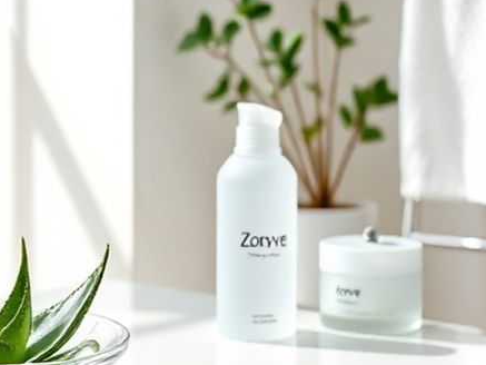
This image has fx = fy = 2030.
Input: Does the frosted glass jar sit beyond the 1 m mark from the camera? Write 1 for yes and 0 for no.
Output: 1
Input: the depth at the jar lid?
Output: Close to 1.58 m.
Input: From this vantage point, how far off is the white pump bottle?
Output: Somewhere near 1.55 m.
